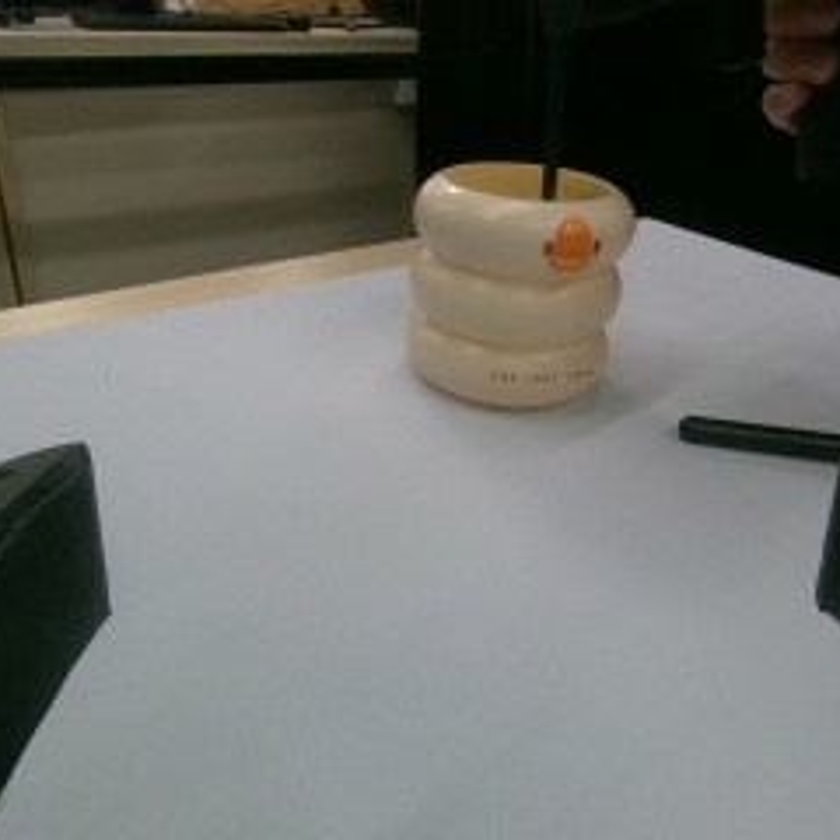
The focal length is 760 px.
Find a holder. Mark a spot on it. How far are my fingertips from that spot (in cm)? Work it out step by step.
Where the fingertips would meet: at (449, 471), depth: about 11.4 cm
Holder: at (519, 288), depth: about 33.5 cm
Ahead = object depth - fingertip depth = 33.5 - 11.4 = 22.1 cm
Right of the fingertips: about 5.0 cm
Down from the fingertips: about -6.6 cm
Straight-line distance = sqrt(ahead^2 + right^2 + down^2) = sqrt(22.1^2 + 5.0^2 + (-6.6)^2) = 23.6 cm
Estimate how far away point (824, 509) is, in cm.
30.7
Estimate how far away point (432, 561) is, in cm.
26.9
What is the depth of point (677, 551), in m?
0.28
